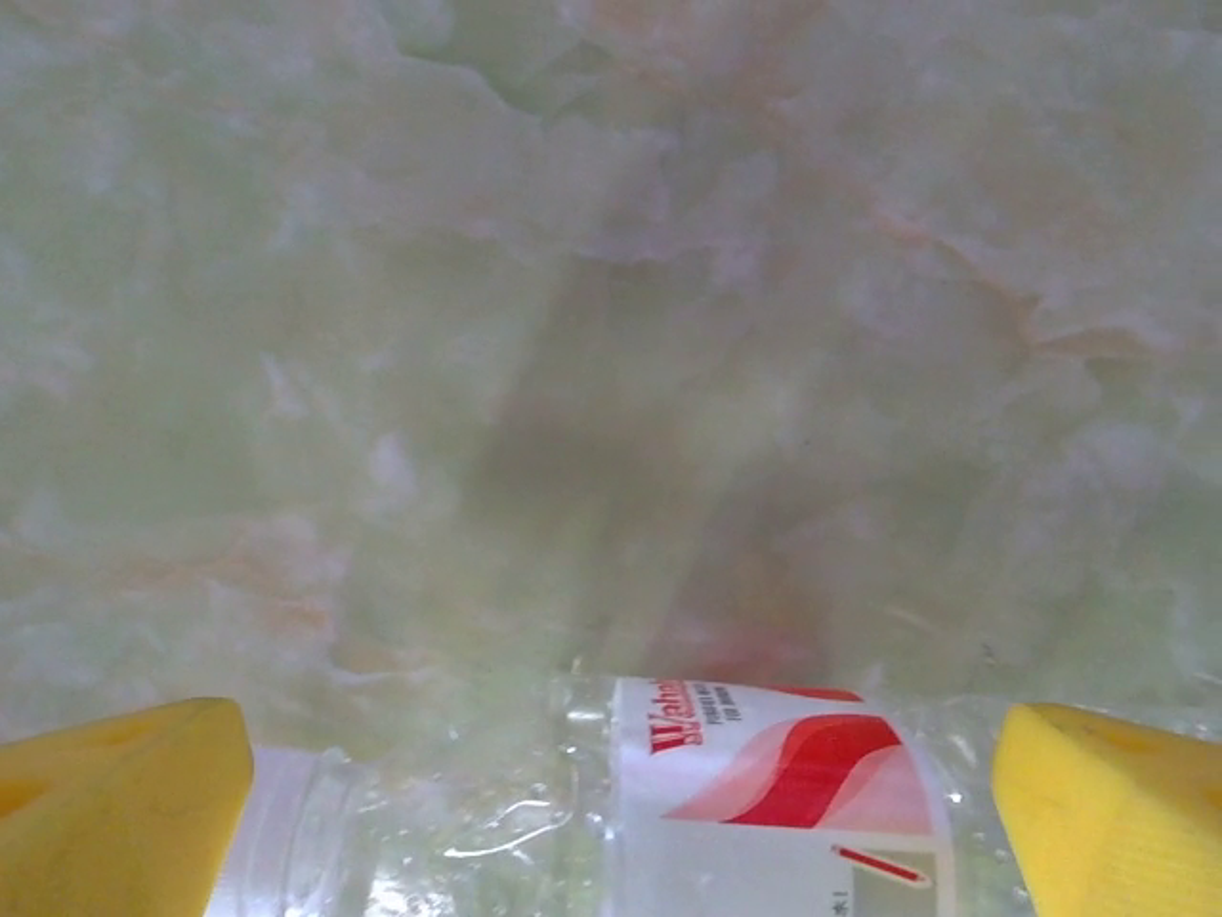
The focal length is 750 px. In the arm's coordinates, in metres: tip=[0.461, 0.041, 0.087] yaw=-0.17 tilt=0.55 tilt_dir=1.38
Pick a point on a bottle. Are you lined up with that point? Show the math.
Bottle: at (690, 797)
Where the gripper would land: (616, 608)
Offset right in the image: about 0.010 m
Offset up in the image: about -0.020 m
Image right, in the arm's axes = (cos(yaw), sin(yaw)) = (cos(-0.17), sin(-0.17)) = (0.986, -0.169)
Image up, in the arm's axes = (-sin(yaw), cos(yaw)) = (0.169, 0.986)
Move = offset right * image right + offset up * image up = 0.010 * (0.986, -0.169) + (-0.020) * (0.169, 0.986) = (0.006, -0.021) m
Goal = tip + move = (0.461, 0.041) + (0.006, -0.021) = (0.467, 0.020) m
Distance to move = sqrt(0.006^2 + (-0.021)^2) = 0.022 m
Lined up (within 0.02 m)? 0.022 >= 0.02, so no
